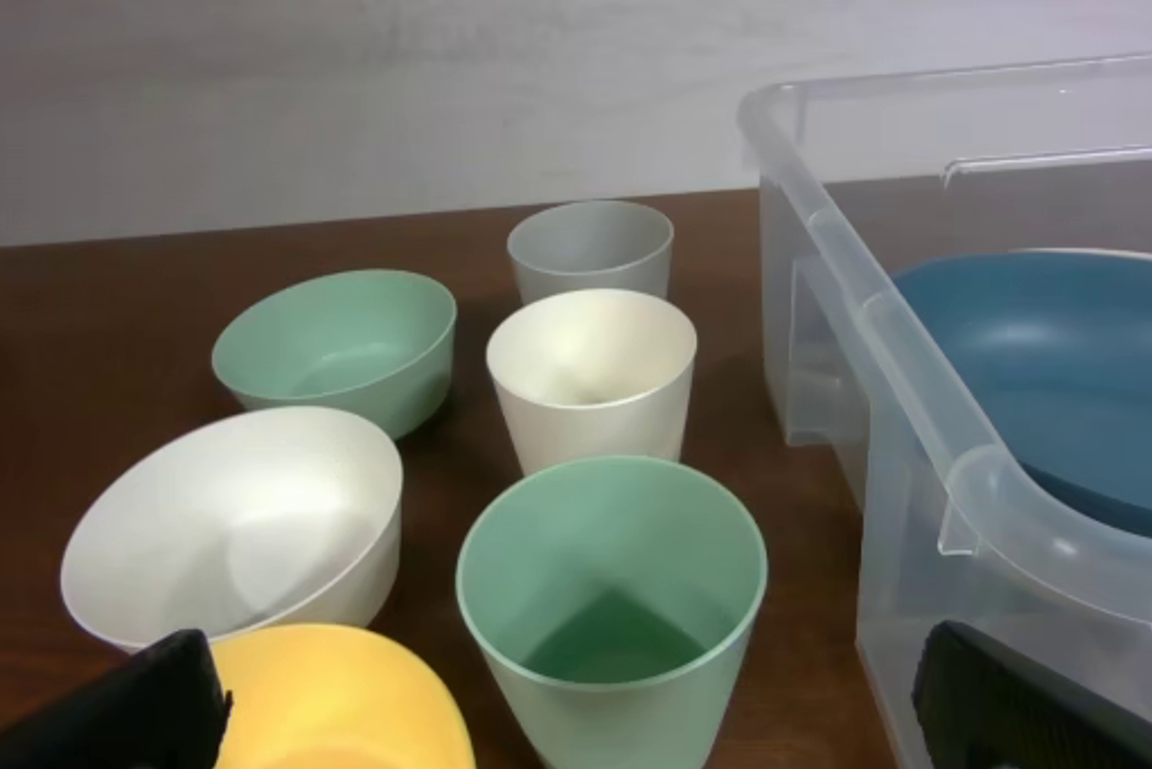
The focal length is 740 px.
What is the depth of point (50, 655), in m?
0.279
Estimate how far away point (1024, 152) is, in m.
0.318
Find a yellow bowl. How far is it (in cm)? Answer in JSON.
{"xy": [346, 740], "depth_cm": 23.3}
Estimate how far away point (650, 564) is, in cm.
23.2
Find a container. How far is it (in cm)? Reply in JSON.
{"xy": [1123, 154], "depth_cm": 31.9}
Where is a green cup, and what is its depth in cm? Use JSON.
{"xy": [612, 555], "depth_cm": 23.2}
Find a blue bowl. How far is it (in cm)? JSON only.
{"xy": [1119, 350], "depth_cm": 32.7}
